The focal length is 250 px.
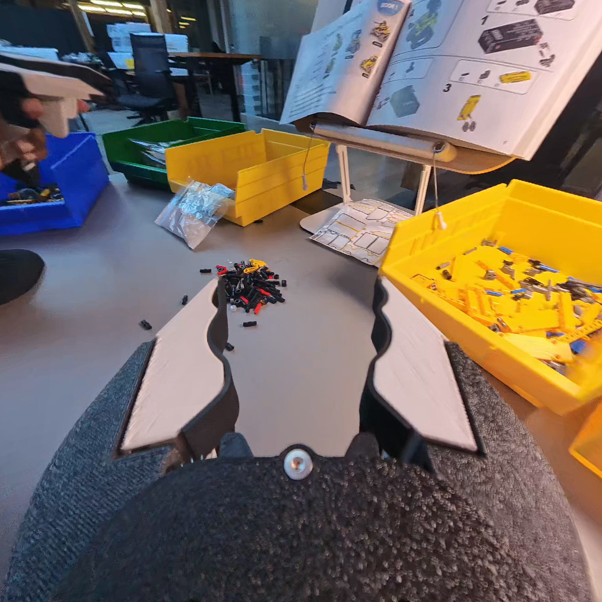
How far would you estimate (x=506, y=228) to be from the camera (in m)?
0.42

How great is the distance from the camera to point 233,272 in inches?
14.42

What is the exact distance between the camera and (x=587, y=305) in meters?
0.32

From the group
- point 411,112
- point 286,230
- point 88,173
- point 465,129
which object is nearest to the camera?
point 465,129

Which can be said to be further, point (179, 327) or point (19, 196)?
point (19, 196)

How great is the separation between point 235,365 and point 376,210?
382mm

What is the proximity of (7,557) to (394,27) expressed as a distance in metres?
0.58

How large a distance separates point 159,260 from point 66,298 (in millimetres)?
124

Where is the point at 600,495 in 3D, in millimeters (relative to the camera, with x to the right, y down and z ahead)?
(224, 145, 189)

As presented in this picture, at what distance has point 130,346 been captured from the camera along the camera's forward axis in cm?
28.0

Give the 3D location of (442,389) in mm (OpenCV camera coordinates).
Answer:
(40, 25, 72)

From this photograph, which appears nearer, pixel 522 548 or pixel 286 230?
pixel 522 548

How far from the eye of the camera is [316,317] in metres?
0.32

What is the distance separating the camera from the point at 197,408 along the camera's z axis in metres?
0.07

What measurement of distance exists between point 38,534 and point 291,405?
0.20m

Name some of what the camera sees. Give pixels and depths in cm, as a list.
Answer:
- blue bin (75, 172): 46.8 cm
- open instruction booklet (440, 65): 25.9 cm

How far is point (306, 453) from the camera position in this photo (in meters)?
0.06

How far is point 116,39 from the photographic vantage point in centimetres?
401.7
